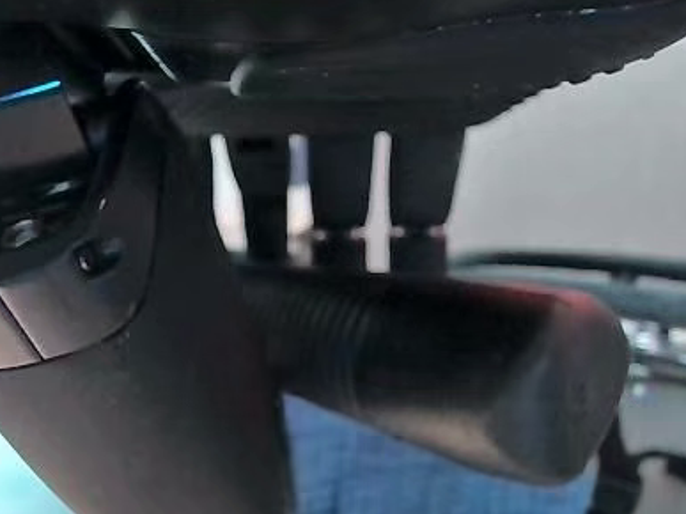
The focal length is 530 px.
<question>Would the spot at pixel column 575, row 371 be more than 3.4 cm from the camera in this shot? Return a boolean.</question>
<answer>True</answer>
